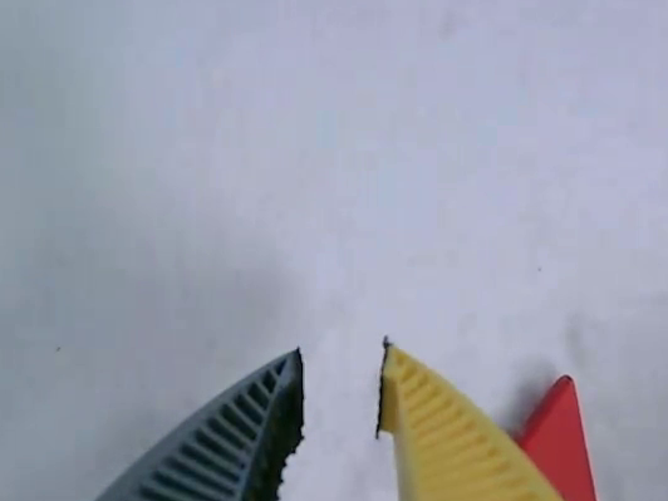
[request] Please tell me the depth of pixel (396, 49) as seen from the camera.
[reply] Around 19.3 centimetres
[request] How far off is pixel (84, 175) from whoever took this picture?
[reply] Around 18.0 centimetres
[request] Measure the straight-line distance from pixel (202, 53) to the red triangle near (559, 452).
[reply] Around 16.4 centimetres
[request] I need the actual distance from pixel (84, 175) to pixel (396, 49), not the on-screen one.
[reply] Around 10.9 centimetres
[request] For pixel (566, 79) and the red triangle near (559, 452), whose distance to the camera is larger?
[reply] Pixel (566, 79)
